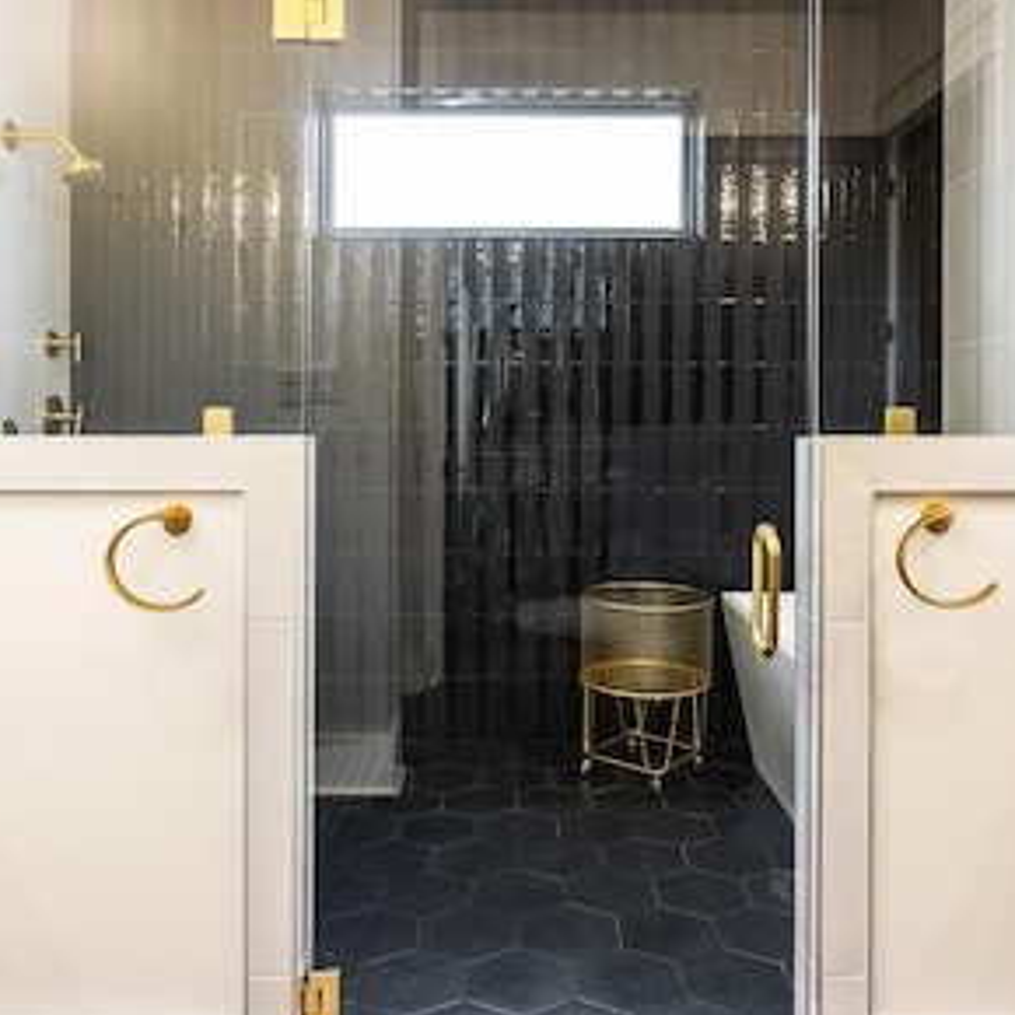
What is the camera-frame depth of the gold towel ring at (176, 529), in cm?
159.2
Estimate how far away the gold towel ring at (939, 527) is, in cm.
163.9
